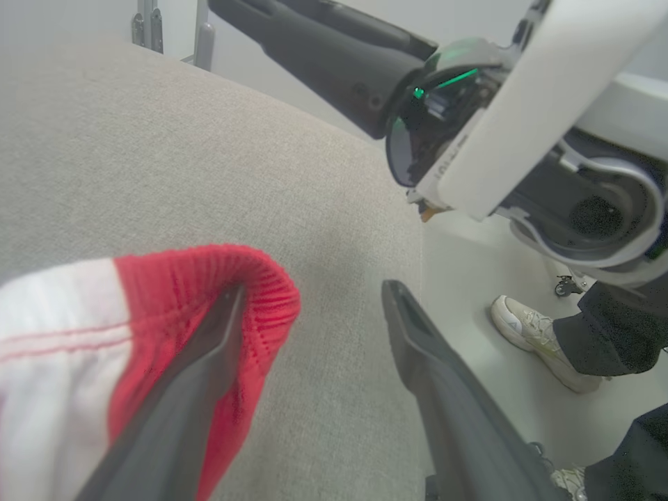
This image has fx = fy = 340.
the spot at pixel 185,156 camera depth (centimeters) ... 26.7
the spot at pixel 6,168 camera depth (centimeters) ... 18.6
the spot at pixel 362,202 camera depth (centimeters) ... 33.0
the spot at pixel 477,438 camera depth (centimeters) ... 6.0
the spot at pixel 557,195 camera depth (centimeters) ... 13.0
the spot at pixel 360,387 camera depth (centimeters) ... 19.9
